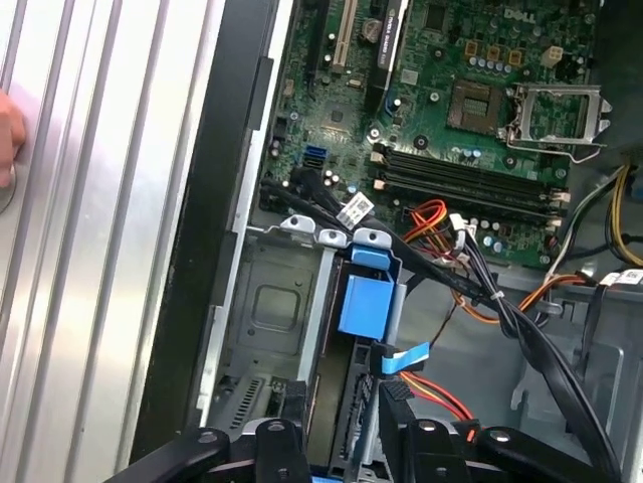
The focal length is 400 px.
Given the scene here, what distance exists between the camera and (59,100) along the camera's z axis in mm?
337

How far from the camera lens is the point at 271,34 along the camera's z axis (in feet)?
0.562

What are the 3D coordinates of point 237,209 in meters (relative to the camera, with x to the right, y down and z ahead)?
(-0.035, -0.015, 0.171)

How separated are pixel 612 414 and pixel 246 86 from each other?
272 millimetres

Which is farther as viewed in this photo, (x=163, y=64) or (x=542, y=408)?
(x=163, y=64)

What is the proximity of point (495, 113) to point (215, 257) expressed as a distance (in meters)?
0.272

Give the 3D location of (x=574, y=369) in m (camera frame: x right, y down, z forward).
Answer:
(0.160, 0.078, 0.248)

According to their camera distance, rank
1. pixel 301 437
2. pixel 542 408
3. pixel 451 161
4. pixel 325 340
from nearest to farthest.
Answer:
pixel 301 437 → pixel 325 340 → pixel 542 408 → pixel 451 161

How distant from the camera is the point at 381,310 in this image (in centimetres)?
18.2

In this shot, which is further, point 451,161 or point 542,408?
point 451,161

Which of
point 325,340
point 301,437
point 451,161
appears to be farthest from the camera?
point 451,161

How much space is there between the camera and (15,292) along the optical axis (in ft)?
1.102

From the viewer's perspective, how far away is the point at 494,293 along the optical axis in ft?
0.867

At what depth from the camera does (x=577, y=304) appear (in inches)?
11.16

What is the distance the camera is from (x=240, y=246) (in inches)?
6.73

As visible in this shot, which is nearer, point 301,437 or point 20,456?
point 301,437

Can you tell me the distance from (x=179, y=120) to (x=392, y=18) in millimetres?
193

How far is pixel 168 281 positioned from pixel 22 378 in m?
0.274

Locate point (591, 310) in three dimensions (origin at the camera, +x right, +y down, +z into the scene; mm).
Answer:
(175, 41, 254)

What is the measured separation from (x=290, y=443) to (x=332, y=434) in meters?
0.093

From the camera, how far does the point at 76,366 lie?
33.6 centimetres

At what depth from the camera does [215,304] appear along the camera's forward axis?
169 mm

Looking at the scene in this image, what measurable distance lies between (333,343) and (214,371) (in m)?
0.054
